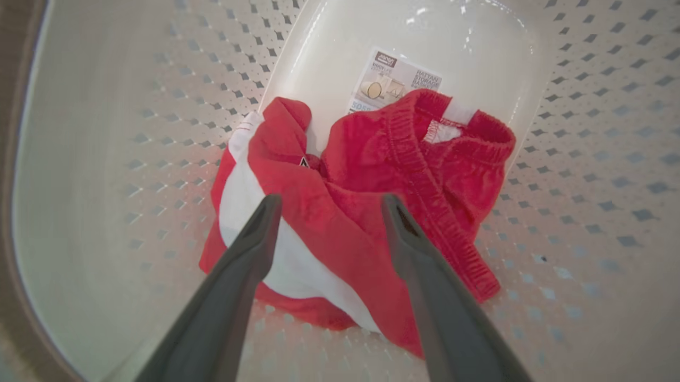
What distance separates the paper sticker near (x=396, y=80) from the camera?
19.8 cm
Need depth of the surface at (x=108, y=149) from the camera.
11.4 cm
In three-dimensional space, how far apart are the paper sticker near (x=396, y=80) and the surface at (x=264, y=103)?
10.5 cm
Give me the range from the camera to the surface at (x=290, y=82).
20.3 cm
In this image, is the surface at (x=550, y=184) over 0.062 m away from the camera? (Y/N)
Y
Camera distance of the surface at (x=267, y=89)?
20.0 cm
